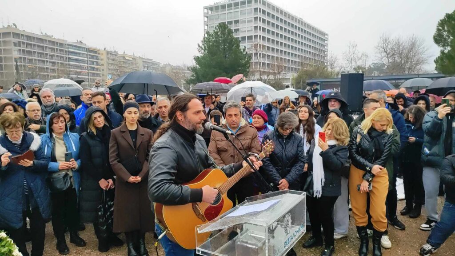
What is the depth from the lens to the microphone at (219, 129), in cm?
252.3
